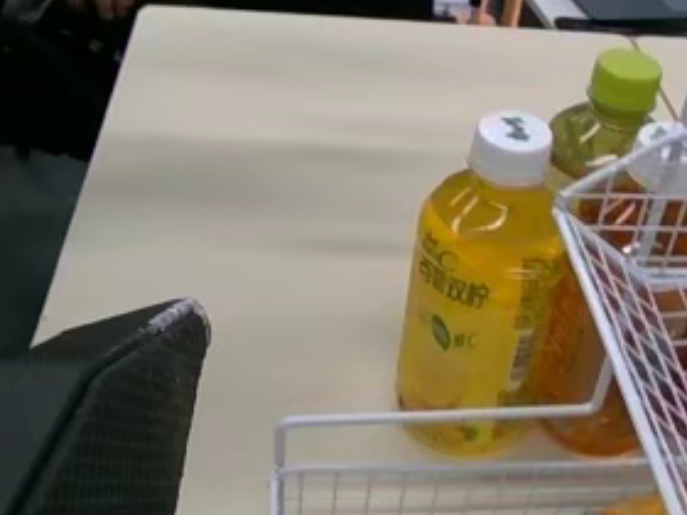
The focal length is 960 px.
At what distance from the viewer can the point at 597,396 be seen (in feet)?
1.10

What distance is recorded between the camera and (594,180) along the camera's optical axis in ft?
0.89

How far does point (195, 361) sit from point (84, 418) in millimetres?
29

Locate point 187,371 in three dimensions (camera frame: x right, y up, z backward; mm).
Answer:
(-15, -11, -99)

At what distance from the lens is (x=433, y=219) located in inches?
14.23

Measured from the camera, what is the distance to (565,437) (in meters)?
0.41

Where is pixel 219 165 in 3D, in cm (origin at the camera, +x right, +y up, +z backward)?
(-7.1, 5.4, -57.7)

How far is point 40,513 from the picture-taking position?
0.217 feet

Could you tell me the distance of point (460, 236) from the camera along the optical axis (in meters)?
0.35

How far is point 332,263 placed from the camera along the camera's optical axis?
513 mm

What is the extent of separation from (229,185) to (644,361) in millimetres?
356

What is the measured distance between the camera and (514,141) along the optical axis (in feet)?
1.12

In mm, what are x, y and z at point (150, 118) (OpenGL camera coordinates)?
(-118, 86, -616)

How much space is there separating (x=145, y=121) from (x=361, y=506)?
31.3 cm

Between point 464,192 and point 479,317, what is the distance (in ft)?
0.16

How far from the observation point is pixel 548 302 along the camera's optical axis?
0.37 m

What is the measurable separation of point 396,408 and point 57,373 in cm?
36.8
